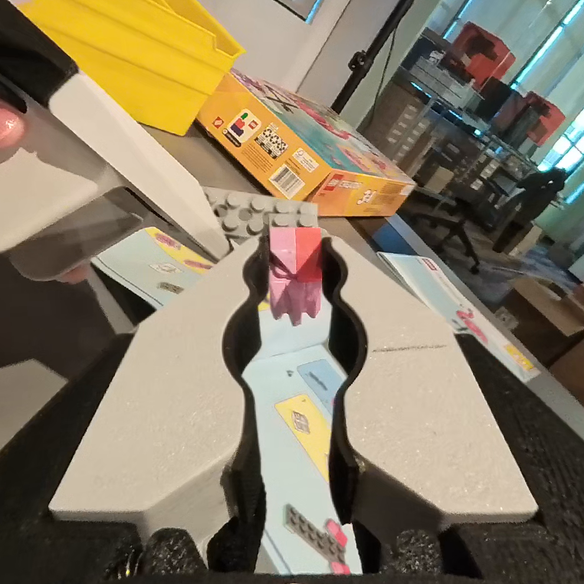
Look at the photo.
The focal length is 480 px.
Give me the range from the camera to point column 358, row 190. (in cm) Just the number. 53.7
How far back from the lens is point column 522, row 454, in cm? Just the number. 7.1
Which is the more faraway one, point column 221, row 138 or point column 50, row 93? point column 221, row 138
